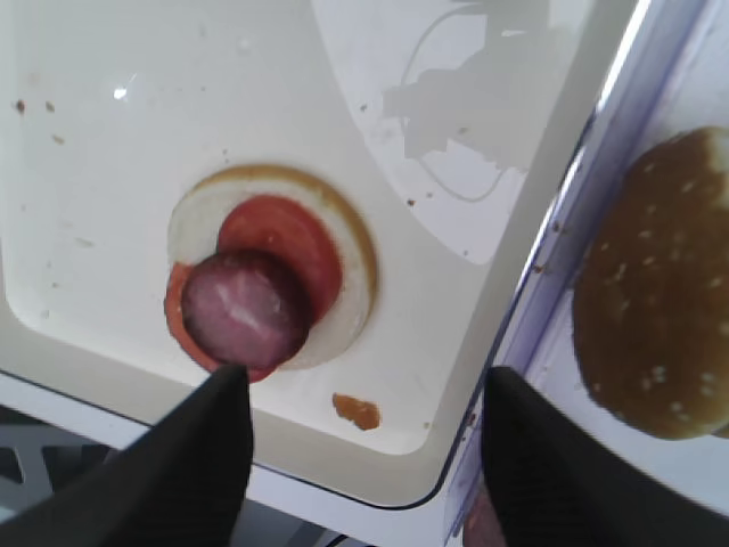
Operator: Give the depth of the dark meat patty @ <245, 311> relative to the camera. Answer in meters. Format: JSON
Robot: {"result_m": 0.211}
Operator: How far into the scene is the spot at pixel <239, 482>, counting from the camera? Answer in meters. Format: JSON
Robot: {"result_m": 0.100}
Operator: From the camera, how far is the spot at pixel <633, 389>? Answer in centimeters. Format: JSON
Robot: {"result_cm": 14.4}
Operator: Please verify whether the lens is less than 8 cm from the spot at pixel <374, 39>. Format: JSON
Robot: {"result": false}
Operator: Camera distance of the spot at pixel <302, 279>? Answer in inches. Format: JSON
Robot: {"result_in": 8.6}
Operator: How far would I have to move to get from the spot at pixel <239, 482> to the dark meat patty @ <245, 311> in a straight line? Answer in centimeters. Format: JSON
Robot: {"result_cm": 11.5}
